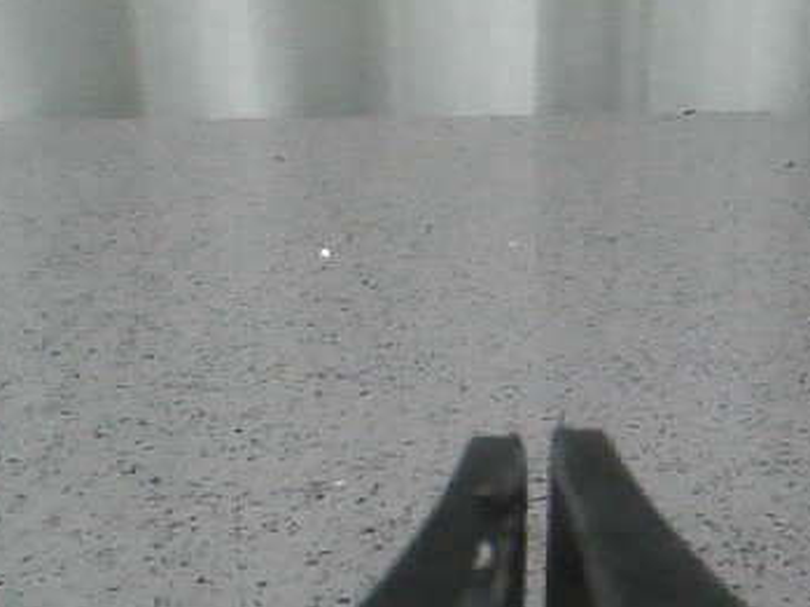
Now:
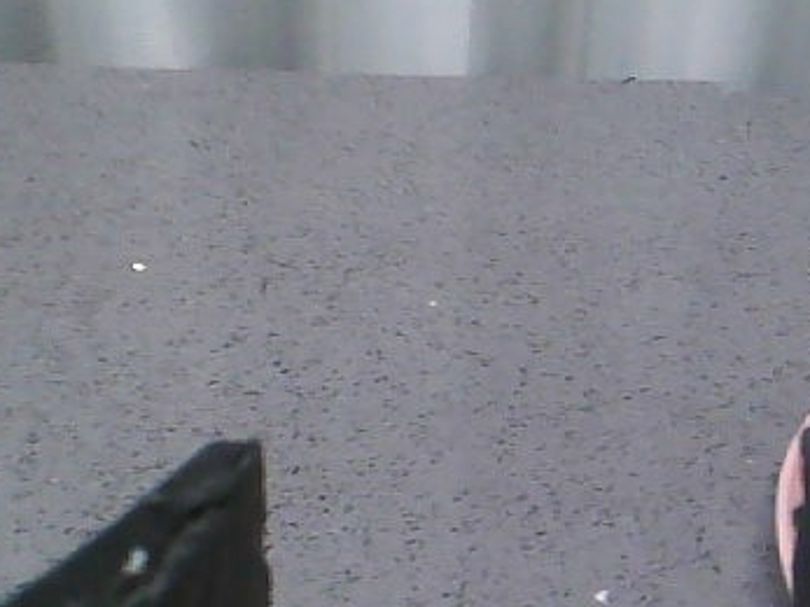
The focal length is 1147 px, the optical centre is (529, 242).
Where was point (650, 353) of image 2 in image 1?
[737, 265]
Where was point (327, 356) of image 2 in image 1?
[421, 275]
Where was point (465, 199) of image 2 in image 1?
[542, 181]
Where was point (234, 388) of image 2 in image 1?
[333, 297]
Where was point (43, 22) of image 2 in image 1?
[138, 85]
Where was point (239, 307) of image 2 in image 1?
[333, 249]
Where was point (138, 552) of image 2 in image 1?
on the gripper
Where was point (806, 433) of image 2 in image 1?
on the gripper
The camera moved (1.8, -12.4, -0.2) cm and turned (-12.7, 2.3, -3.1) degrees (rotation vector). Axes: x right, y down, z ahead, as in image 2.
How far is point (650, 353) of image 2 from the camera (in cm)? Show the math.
Match in image 1: (737, 265)
Lens distortion: small
With the camera's turn undone = (737, 265) rotated by (12.7, -2.3, 3.1) degrees = (699, 19)
Shift in y = 19 - 353 = -334 px
Pixels from centre = 19 - 242 = -223 px
Depth = (focal length · move down - pixels from centre · move ahead) / shift = (1147 · (-12.4) - (-223) · (-0.2)) / (-334) = (-14222.8 - 44.6) / (-334) = -14267.4 / (-334) = 42.7 cm
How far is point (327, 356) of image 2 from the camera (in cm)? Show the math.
Match in image 1: (421, 275)
Lens distortion: small
With the camera's turn undone = (421, 275) rotated by (12.7, -2.3, 3.1) degrees = (377, 10)
Shift in y = 10 - 356 = -346 px
Pixels from centre = 10 - 242 = -232 px
Depth = (focal length · move down - pixels from centre · move ahead) / shift = (1147 · (-12.4) - (-232) · (-0.2)) / (-346) = (-14222.8 - 46.4) / (-346) = -14269.2 / (-346) = 41.2 cm
